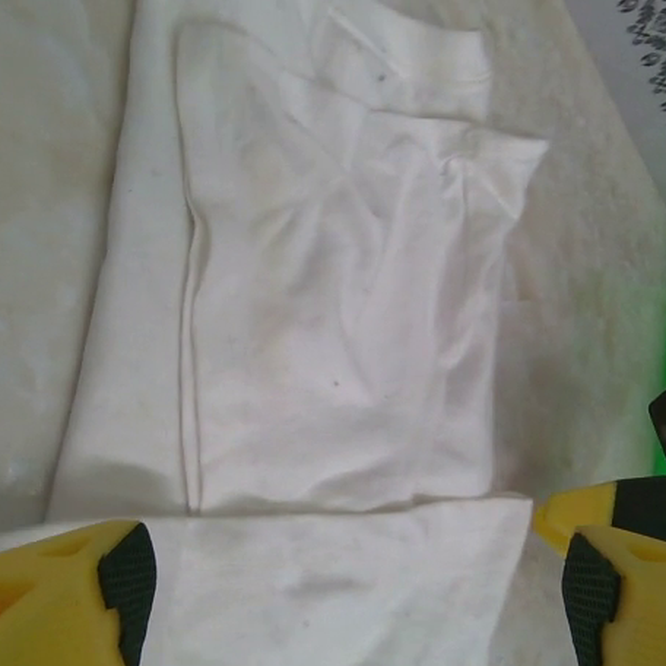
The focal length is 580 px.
Forward distance along the approach axis, fingertips to the cloth seen at (374, 599)? Answer in a sentence. The along-axis distance from the fingertips to the cloth seen at (374, 599) works out to 10.6 centimeters.
Measure the sideways offset of the cloth seen at (374, 599) from the jaws. Answer in a sentence. Measured sideways from the fingers, the position of the cloth seen at (374, 599) is 0.7 centimeters to the right.
For alignment with the cloth seen at (374, 599), how much vertical motion in the tool frame does the gripper need? Answer in a sentence. Relative to where the jaws point in the wrist view, the cloth seen at (374, 599) is 13.8 centimeters down.
